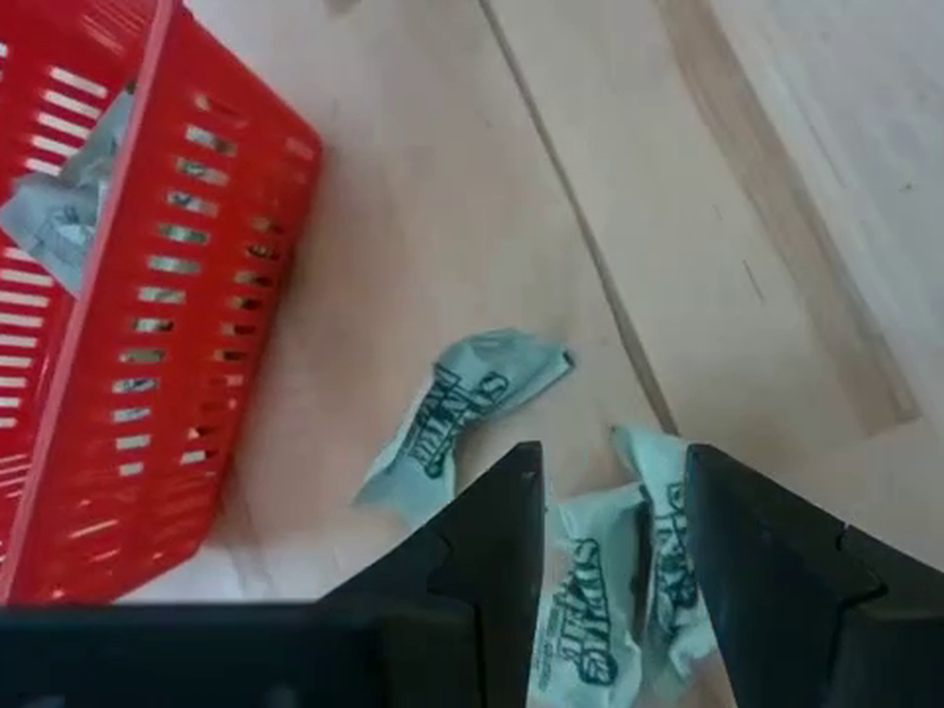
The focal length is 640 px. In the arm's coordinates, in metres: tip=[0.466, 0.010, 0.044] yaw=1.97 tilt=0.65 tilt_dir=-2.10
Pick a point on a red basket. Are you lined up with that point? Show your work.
Red basket: at (77, 439)
Where the gripper would land if lowered vertically: (644, 469)
Offset right in the image: about -0.107 m
Offset up in the image: about 0.005 m
Image right, in the arm's axes = (cos(yaw), sin(yaw)) = (cos(1.97), sin(1.97)) = (-0.389, 0.921)
Image up, in the arm's axes = (-sin(yaw), cos(yaw)) = (-0.921, -0.389)
Move = offset right * image right + offset up * image up = -0.107 * (-0.389, 0.921) + 0.005 * (-0.921, -0.389) = (0.037, -0.100) m
New position = tip + move = (0.466, 0.010) + (0.037, -0.100) = (0.503, -0.090) m
Distance to move = sqrt(0.037^2 + (-0.100)^2) = 0.107 m
Lined up (within 0.02 m)? 0.107 >= 0.02, so no
